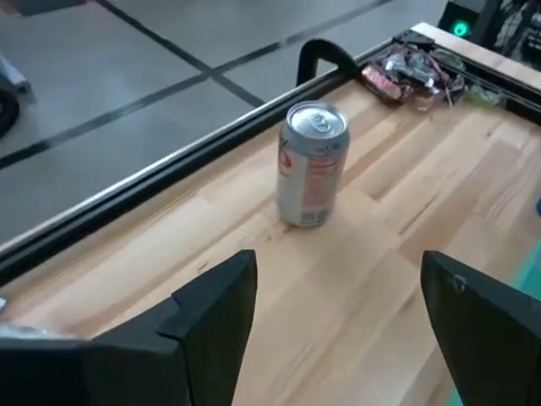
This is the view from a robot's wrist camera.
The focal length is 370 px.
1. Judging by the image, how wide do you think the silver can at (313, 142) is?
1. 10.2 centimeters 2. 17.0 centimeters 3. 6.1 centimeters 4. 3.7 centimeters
3.
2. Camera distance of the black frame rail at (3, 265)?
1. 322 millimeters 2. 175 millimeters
1.
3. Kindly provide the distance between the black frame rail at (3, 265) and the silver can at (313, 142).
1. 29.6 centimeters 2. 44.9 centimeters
1.
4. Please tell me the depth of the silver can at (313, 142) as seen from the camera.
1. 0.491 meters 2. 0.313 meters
2.
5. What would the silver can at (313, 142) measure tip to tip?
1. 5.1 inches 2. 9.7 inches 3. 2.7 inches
1.
